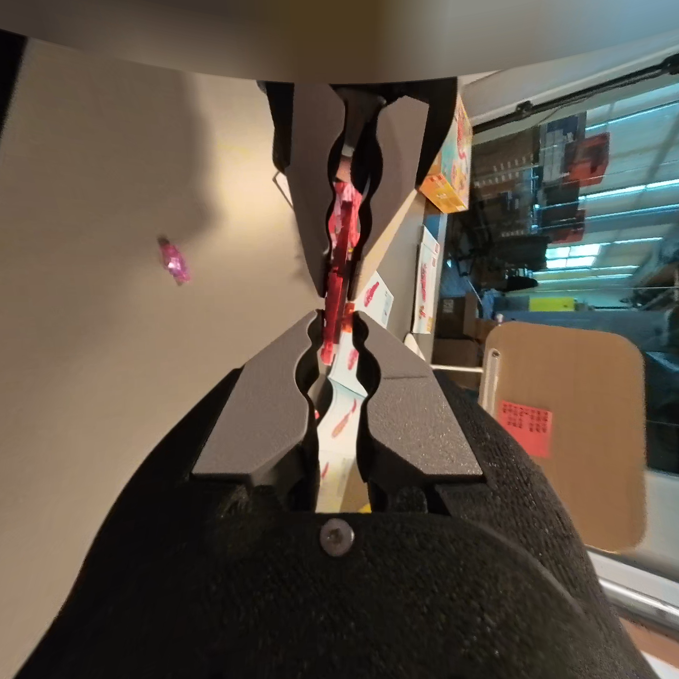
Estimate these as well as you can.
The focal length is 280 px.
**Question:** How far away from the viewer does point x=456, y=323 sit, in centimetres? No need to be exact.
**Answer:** 304 centimetres

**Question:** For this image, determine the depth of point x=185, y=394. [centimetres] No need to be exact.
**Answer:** 22 centimetres

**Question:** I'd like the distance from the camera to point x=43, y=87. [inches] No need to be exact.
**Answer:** 6 inches

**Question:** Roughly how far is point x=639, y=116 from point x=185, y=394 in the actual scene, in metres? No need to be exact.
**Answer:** 5.17 metres

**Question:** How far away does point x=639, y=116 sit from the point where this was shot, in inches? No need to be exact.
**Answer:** 124 inches

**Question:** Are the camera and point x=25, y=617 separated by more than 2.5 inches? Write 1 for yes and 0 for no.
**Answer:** 1

